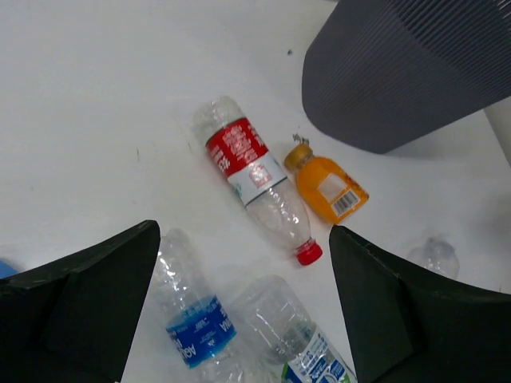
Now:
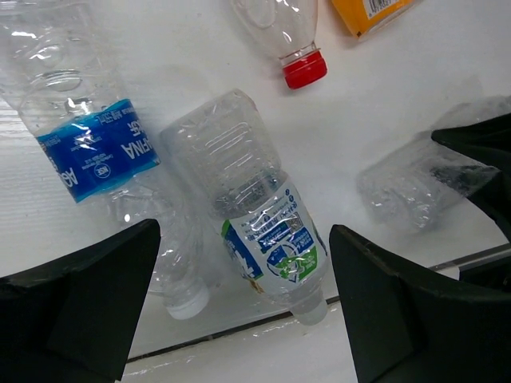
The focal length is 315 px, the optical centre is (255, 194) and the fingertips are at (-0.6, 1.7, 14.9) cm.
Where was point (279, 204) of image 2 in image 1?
[316, 345]
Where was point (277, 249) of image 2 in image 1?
[322, 379]
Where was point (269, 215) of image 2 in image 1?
[312, 354]
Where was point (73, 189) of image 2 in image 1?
[190, 359]
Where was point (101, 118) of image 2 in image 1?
[208, 309]
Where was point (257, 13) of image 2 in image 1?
[271, 223]
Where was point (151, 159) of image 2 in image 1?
[233, 330]
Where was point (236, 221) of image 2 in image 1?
[292, 362]
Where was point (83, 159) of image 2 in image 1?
[200, 337]
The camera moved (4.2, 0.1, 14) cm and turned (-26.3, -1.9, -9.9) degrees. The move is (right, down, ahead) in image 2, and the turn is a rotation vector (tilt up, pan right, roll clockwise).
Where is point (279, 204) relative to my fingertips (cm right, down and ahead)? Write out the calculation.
In image 1: (316, 345)
Lens distortion: small
Corrected for the turn = (316, 345) rotated by (26.3, 1.9, 9.9) degrees = (308, 199)
Parallax in x = 308 − 279 = 29 px
Pixels from centre = 308 − 255 = 53 px
Depth = (focal length × move right − pixels from centre × move ahead) ÷ parallax = (315 × 4.2 − 53 × 14) ÷ 29 = (1323 − 742) ÷ 29 = 581 ÷ 29 = 20.0 cm
Right of the camera = (x − centre x) × depth ÷ focal length = (279 − 255) × 20.0 ÷ 315 = 1.5 cm
Down from the camera = (y − centre y) × depth ÷ focal length = (204 − 194) × 20.0 ÷ 315 = 0.6 cm
Offset = (right, down, depth) − fingertips = (1.5, 0.6, 20.0) − (-0.6, 1.7, 14.9) = (2.1, -1.1, 5.1) cm
Between the fingers? no
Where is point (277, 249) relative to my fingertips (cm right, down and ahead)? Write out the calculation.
In image 1: (322, 379)
Lens distortion: small
Corrected for the turn = (322, 379) rotated by (26.3, 1.9, 9.9) degrees = (306, 226)
Parallax in x = 306 − 277 = 29 px
Pixels from centre = 306 − 255 = 51 px
Depth = (focal length × move right − pixels from centre × move ahead) ÷ parallax = (315 × 4.2 − 51 × 14) ÷ 29 = (1323 − 714) ÷ 29 = 609 ÷ 29 = 21.0 cm
Right of the camera = (x − centre x) × depth ÷ focal length = (277 − 255) × 21.0 ÷ 315 = 1.5 cm
Down from the camera = (y − centre y) × depth ÷ focal length = (249 − 194) × 21.0 ÷ 315 = 3.7 cm
Offset = (right, down, depth) − fingertips = (1.5, 3.7, 21.0) − (-0.6, 1.7, 14.9) = (2.1, 2.0, 6.1) cm
Between the fingers? no
